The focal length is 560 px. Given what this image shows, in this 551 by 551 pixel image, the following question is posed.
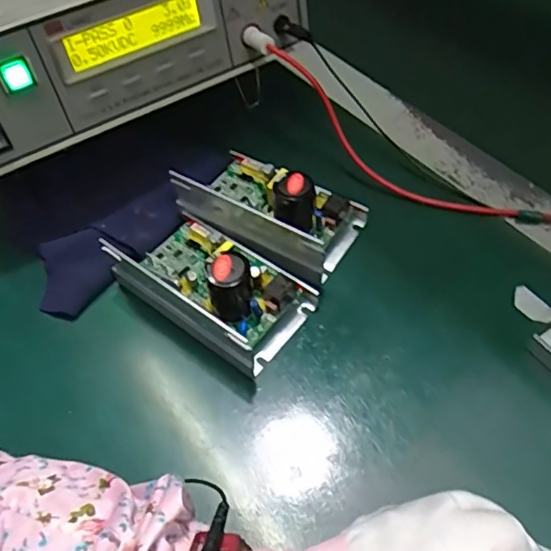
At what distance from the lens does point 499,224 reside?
1.413 feet

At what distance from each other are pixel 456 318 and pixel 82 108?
30.1 centimetres

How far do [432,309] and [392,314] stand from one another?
2.9 centimetres

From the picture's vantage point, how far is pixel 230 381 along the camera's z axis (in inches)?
14.40

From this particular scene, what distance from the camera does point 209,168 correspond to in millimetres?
459

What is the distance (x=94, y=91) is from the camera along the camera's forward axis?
391 mm

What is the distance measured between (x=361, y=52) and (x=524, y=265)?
107.3cm

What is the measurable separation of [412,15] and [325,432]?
1222mm

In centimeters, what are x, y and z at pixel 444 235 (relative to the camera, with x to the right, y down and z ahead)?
(13.1, -3.1, 42.9)

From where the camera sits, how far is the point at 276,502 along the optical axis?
32.1cm

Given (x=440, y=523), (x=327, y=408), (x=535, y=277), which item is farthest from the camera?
(x=535, y=277)

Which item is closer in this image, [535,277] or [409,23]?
[535,277]

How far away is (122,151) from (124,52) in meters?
0.08

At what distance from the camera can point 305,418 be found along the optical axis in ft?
1.13

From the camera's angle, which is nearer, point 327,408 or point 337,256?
point 327,408

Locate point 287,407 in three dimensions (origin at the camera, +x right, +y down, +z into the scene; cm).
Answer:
(0.7, 8.3, 35.0)

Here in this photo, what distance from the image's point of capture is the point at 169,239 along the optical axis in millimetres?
419

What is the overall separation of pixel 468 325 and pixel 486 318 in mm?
14

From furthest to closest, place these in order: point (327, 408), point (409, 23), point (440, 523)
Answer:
point (409, 23)
point (327, 408)
point (440, 523)

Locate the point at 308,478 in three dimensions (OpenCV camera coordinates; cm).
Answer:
(1.9, 12.0, 32.8)

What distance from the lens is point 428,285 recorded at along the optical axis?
0.41 m

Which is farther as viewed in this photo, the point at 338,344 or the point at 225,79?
the point at 225,79

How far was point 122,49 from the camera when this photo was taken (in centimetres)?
39.1
